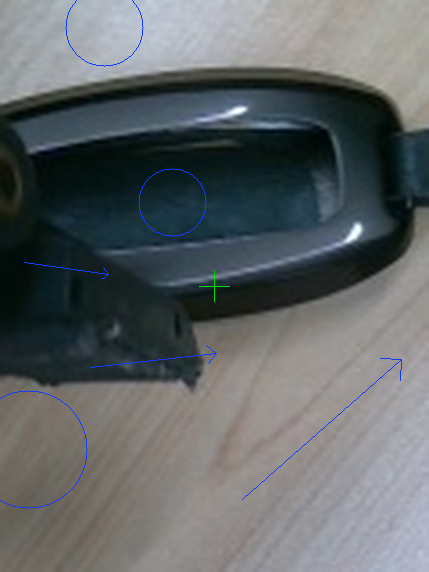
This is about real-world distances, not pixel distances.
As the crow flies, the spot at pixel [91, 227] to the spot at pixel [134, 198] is 0.8cm.
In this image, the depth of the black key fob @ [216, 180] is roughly 13.4cm.
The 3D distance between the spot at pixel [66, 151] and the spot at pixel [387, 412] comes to 7.4cm.
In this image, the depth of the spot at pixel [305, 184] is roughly 13.5cm.
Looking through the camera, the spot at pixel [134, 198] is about 13.3cm away.
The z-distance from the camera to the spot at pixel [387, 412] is 14.7cm.
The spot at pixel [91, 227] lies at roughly 13.2cm from the camera.
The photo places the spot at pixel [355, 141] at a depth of 13.7cm.
